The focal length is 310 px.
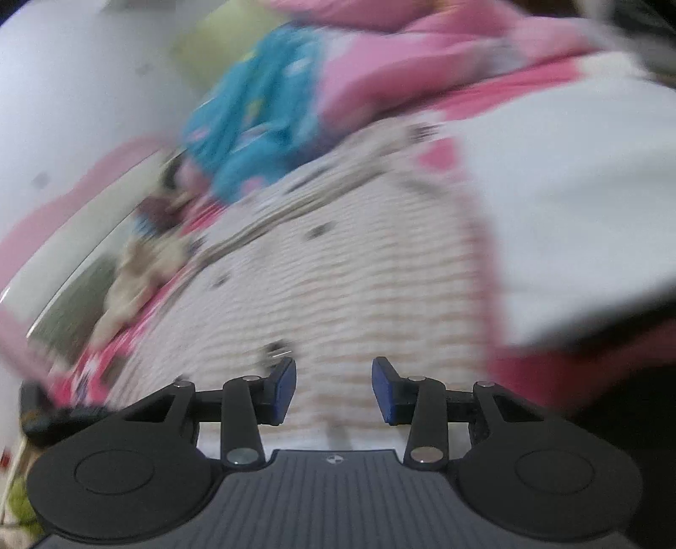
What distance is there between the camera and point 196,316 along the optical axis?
0.40 metres

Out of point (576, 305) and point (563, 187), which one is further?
point (563, 187)

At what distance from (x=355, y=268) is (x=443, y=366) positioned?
12.5cm

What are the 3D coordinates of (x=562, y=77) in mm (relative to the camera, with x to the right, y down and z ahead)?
(411, -392, 361)

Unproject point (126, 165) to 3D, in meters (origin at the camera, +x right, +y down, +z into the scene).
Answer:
(-1.097, -0.650, 1.268)

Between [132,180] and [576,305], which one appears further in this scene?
[132,180]

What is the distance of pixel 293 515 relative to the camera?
0.136 ft

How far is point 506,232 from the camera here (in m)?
0.16

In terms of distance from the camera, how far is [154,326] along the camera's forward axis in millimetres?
445

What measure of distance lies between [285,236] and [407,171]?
0.589ft

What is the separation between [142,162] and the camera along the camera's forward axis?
1.34 m

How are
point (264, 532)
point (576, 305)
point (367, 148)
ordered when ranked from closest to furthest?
point (264, 532), point (576, 305), point (367, 148)

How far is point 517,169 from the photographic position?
186 millimetres

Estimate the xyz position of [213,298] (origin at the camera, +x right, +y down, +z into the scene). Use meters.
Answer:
(-0.167, 0.010, 0.401)

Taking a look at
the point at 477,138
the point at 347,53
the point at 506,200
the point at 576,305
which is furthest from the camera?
the point at 347,53

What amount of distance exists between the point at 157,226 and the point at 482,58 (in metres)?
1.36

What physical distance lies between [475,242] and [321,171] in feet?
1.19

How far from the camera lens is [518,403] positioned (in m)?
0.07

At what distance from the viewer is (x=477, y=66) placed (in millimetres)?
528

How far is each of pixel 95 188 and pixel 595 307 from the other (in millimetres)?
1678

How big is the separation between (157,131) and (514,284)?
206.0 centimetres

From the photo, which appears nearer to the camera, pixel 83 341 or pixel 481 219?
pixel 481 219

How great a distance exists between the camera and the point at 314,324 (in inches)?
9.41
